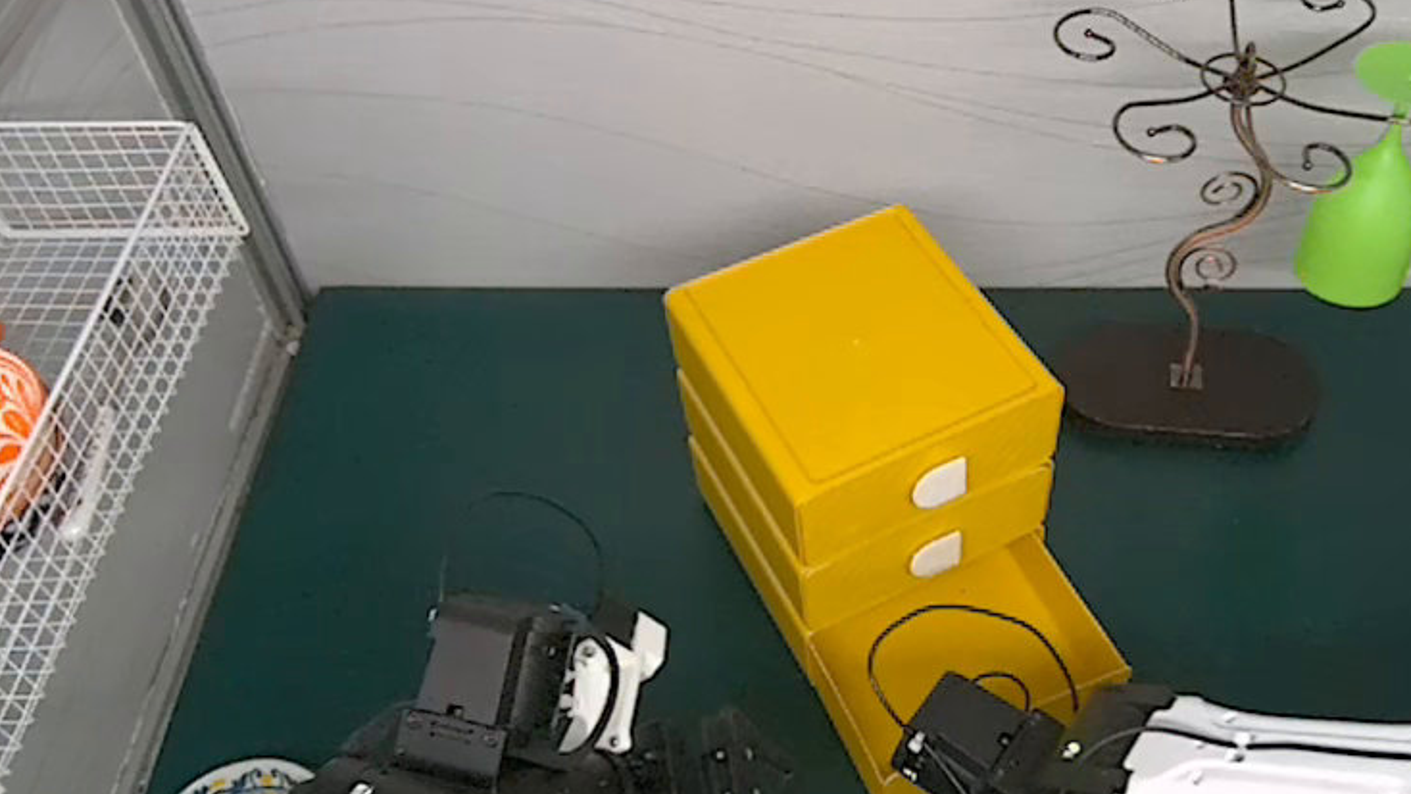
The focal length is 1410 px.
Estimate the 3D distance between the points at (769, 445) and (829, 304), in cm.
12.5
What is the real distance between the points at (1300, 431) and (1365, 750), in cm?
60.9
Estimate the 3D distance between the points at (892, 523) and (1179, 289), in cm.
33.9
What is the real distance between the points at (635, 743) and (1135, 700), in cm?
25.5
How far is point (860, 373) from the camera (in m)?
0.89
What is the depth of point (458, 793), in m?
0.59
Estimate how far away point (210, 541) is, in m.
1.14
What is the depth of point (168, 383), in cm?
74.3
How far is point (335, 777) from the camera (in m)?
0.59
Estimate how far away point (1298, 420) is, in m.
1.14
